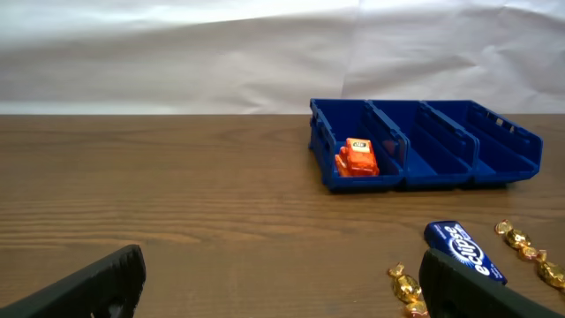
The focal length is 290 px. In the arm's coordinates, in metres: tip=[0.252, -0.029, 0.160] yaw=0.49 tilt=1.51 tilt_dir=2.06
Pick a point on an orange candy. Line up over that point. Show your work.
Orange candy: at (357, 156)
Where the gripper would land: below the image
Gap right in the image ≈ 0.101 m
Gap up in the image ≈ 0.286 m
Image right, in the arm's axes = (cos(yaw), sin(yaw)) = (cos(0.49), sin(0.49)) = (0.882, 0.471)
Image up, in the arm's axes = (-sin(yaw), cos(yaw)) = (-0.471, 0.882)
Move = gap right · image right + gap up · image up = 0.101 · (0.882, 0.471) + 0.286 · (-0.471, 0.882) = (-0.046, 0.300) m
Target = tip + move = (0.252, -0.029) + (-0.046, 0.300) = (0.206, 0.271) m
Length of the move = √((-0.046)² + 0.300²) = 0.304 m
Lined up to begin with (within 0.02 m)? 0.304 ≥ 0.02, so no
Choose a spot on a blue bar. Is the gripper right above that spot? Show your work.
Blue bar: at (463, 252)
Where the gripper would land: below the image
Gap right in the image ≈ 0.187 m
Gap up in the image ≈ 0.145 m
Image right, in the arm's axes = (cos(yaw), sin(yaw)) = (cos(0.49), sin(0.49)) = (0.882, 0.471)
Image up, in the arm's axes = (-sin(yaw), cos(yaw)) = (-0.471, 0.882)
Move = gap right · image right + gap up · image up = 0.187 · (0.882, 0.471) + 0.145 · (-0.471, 0.882) = (0.097, 0.216) m
Target = tip + move = (0.252, -0.029) + (0.097, 0.216) = (0.349, 0.187) m
Length of the move = √(0.097² + 0.216²) = 0.237 m
Lined up (within 0.02 m)? 0.237 ≥ 0.02, so no
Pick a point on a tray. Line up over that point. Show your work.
Tray: at (441, 177)
Where the gripper would land: below the image
Gap right in the image ≈ 0.216 m
Gap up in the image ≈ 0.271 m
Image right, in the arm's axes = (cos(yaw), sin(yaw)) = (cos(0.49), sin(0.49)) = (0.882, 0.471)
Image up, in the arm's axes = (-sin(yaw), cos(yaw)) = (-0.471, 0.882)
Move = gap right · image right + gap up · image up = 0.216 · (0.882, 0.471) + 0.271 · (-0.471, 0.882) = (0.063, 0.341) m
Target = tip + move = (0.252, -0.029) + (0.063, 0.341) = (0.315, 0.312) m
Length of the move = √(0.063² + 0.341²) = 0.347 m
Lined up to begin with (within 0.02 m)? 0.347 ≥ 0.02, so no
